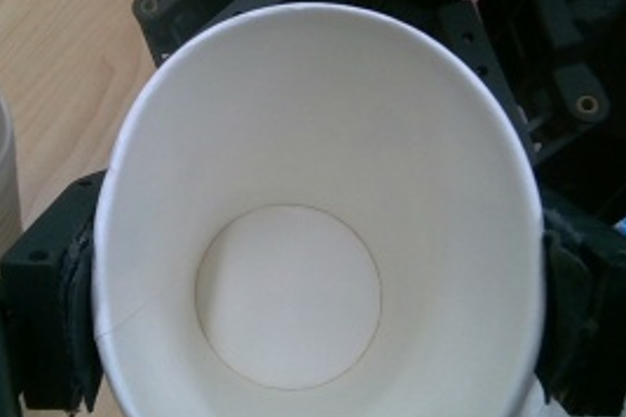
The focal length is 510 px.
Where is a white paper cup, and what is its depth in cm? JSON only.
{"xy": [320, 244], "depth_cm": 13.3}
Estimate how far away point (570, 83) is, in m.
0.131
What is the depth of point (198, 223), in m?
0.114
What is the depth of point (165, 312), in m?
0.093
